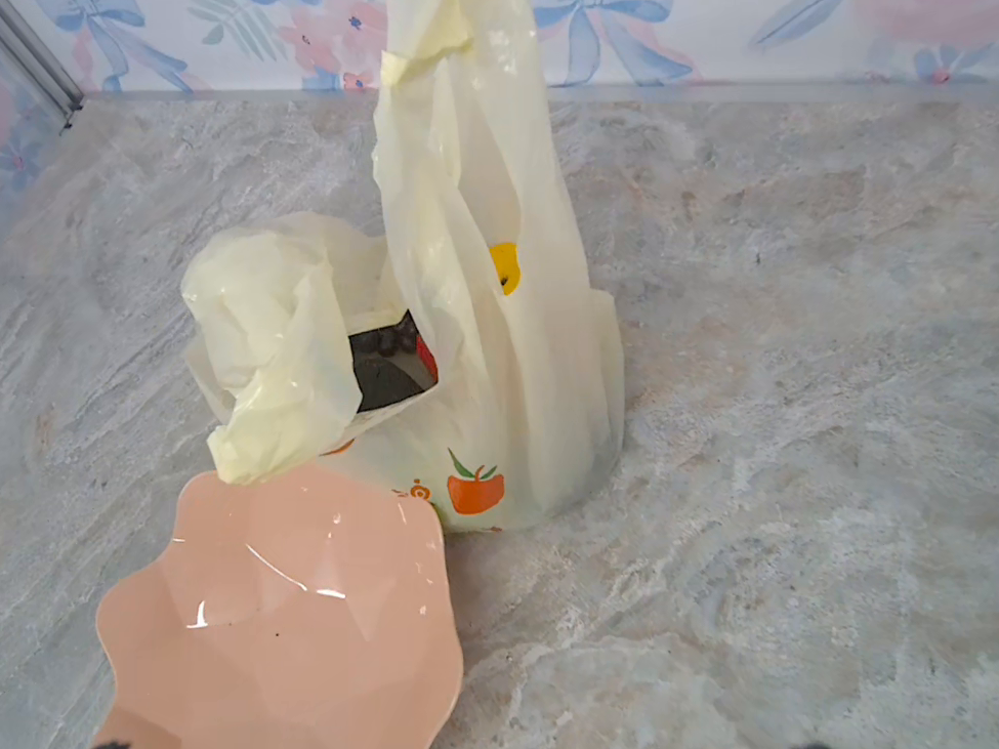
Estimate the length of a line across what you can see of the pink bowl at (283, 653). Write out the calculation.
Real size: about 23.1 cm
Edge pixels: (115, 701), (458, 646)
Size in the image = sqrt((458 - 115)^2 + (701 - 646)^2) = 347 px
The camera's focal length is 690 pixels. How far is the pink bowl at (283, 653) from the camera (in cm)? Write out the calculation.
Distance = focal length * real size / size in the image = 690 * 23.1 / 347 = 45.9 cm
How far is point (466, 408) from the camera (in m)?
0.342
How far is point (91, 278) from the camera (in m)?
0.712
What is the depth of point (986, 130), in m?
0.531
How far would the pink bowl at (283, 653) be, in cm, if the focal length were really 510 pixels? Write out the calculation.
Distance = focal length * real size / size in the image = 510 * 23.1 / 347 = 34.0 cm
